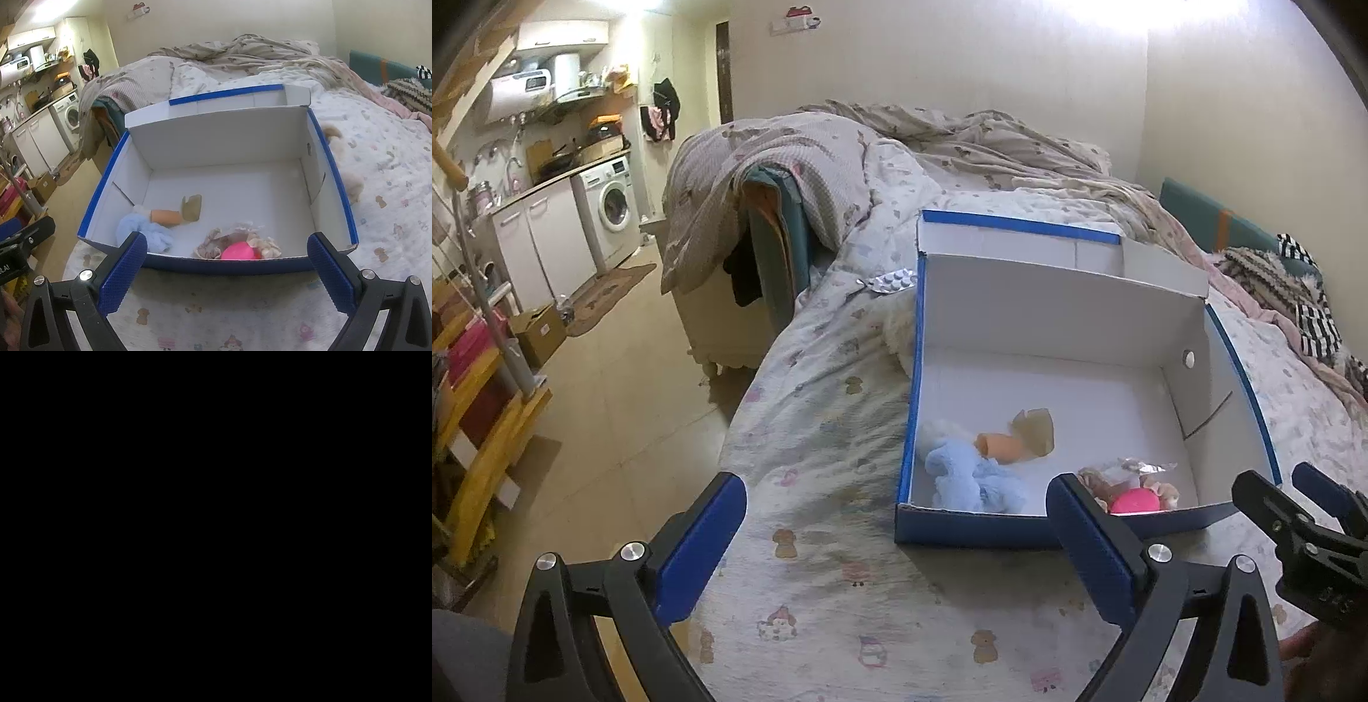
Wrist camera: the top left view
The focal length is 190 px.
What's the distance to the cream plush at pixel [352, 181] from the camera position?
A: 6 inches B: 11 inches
B
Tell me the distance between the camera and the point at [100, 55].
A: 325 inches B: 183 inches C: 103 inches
C
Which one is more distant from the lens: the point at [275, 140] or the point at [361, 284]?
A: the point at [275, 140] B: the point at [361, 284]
A
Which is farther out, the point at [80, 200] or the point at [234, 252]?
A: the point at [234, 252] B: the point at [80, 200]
B
